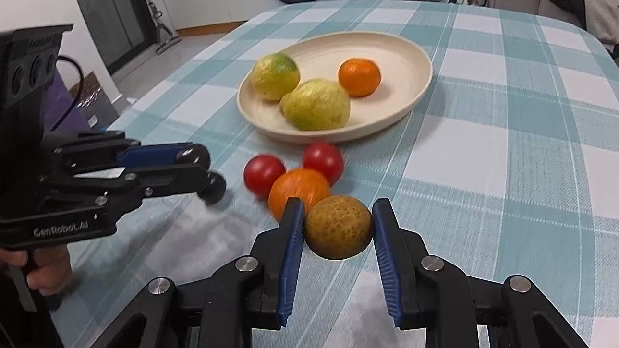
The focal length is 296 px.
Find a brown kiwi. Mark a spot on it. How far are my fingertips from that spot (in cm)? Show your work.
Where the fingertips would meet: at (339, 218), depth ≈ 12.9 cm
Brown kiwi: at (338, 233), depth ≈ 10.6 cm
Ahead = object depth − fingertip depth = 10.6 − 12.9 = -2.3 cm
Right of the fingertips ≈ -0.1 cm
Down from the fingertips ≈ -0.1 cm
Distance = √(ahead² + right² + down²) = √((-2.3)² + (-0.1)² + (-0.1)²) = 2.3 cm
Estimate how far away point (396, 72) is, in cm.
30.9
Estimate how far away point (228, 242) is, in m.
0.19
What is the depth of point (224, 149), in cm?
26.7
